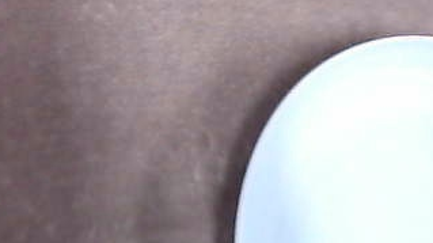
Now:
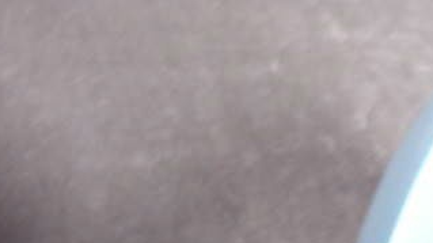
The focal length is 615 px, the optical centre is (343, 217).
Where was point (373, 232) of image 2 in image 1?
moved
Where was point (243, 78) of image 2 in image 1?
out of view
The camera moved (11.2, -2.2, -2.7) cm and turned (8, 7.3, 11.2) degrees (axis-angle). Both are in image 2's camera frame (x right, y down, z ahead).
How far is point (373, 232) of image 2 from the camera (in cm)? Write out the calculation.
In image 1: it moved, so can't triangulate
Estimated depth ≈ 12.2 cm
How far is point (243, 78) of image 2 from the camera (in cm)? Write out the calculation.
In image 1: out of view, so can't triangulate
Estimated depth ≈ 42.5 cm
